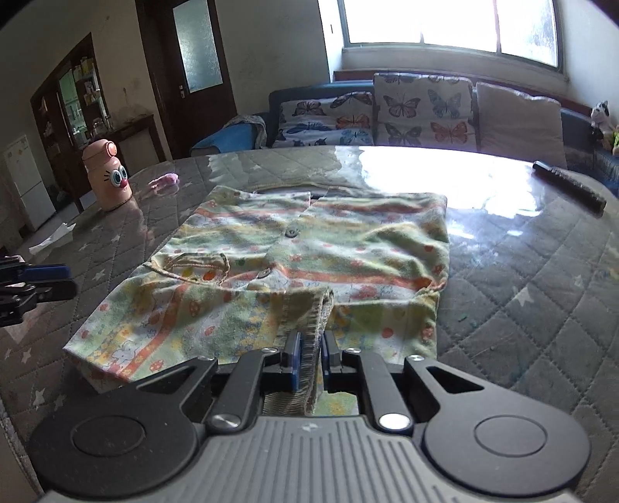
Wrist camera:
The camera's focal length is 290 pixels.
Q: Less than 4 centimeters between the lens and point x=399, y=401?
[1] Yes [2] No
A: [2] No
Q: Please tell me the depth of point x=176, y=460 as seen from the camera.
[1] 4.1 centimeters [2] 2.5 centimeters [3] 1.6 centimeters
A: [1] 4.1 centimeters
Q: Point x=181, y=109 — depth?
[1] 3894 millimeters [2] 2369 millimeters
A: [2] 2369 millimeters
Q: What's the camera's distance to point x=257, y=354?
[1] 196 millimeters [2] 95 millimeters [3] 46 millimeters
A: [2] 95 millimeters
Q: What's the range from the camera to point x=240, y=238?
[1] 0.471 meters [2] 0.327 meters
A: [2] 0.327 meters
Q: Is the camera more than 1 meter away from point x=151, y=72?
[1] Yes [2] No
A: [1] Yes
